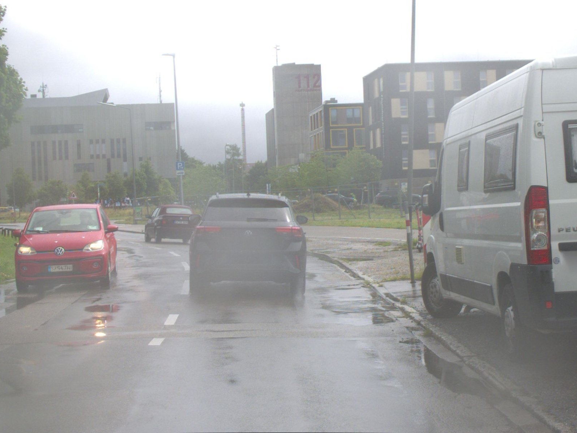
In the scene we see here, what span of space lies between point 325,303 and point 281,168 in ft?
6.74

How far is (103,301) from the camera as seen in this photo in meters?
21.6

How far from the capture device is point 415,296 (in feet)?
55.3

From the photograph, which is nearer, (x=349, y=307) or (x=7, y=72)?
(x=349, y=307)

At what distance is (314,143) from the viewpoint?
1782 cm

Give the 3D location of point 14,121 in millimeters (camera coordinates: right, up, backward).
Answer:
(-7688, 2658, -34649)

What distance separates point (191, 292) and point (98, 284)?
13.1ft

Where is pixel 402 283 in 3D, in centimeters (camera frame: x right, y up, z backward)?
(181, -106, -1963)

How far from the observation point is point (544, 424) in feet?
26.9

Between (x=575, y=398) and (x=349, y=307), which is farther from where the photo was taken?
(x=349, y=307)

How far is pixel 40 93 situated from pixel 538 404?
29096 millimetres

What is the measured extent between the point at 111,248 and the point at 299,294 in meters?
5.23

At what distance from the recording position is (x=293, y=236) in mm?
17725

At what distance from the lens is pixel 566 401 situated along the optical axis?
910 centimetres

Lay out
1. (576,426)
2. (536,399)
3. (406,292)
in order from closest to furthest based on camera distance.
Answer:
(576,426), (536,399), (406,292)

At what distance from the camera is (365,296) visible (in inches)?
681

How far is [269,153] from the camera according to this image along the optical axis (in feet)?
57.6

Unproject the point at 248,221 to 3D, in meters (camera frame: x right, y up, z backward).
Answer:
(-0.57, -0.07, -17.80)

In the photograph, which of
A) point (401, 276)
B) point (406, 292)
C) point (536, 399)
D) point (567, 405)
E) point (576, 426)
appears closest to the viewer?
point (576, 426)

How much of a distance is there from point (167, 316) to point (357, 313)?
3.33 metres

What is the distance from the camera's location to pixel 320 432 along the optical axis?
772 centimetres

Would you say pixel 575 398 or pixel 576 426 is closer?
pixel 576 426

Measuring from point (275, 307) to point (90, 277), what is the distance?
643cm
